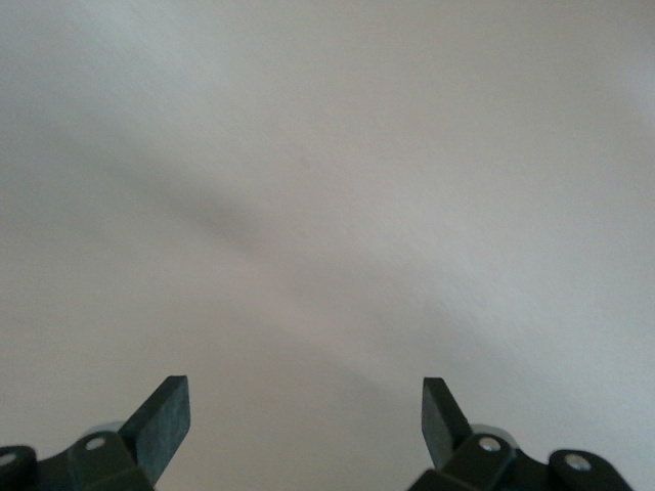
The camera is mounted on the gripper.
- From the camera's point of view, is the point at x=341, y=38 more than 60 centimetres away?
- No.
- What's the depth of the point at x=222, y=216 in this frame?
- 30 centimetres.
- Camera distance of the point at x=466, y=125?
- 31 centimetres.
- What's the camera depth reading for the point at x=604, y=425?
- 37 centimetres.
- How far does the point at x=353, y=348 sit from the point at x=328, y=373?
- 3 centimetres.
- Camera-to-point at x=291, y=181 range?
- 30 centimetres.
